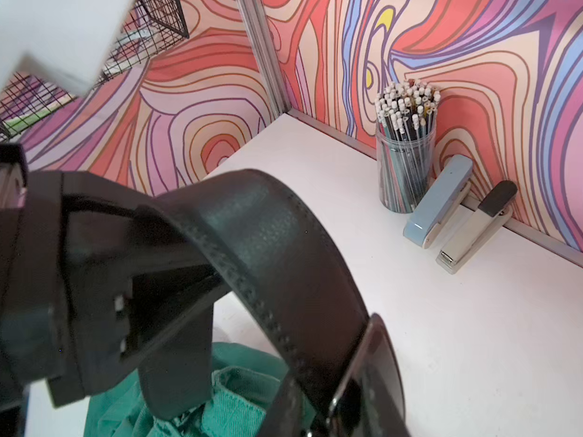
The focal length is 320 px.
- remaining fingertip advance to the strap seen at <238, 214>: 2 cm
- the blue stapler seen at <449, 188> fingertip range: 44 cm
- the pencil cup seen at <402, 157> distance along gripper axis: 37 cm
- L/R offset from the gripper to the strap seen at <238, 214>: 3 cm left
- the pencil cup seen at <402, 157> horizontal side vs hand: right
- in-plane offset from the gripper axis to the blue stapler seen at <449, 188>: 17 cm right / 11 cm down
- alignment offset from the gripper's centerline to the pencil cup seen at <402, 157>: 9 cm right / 6 cm down
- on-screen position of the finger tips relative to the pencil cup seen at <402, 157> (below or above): below
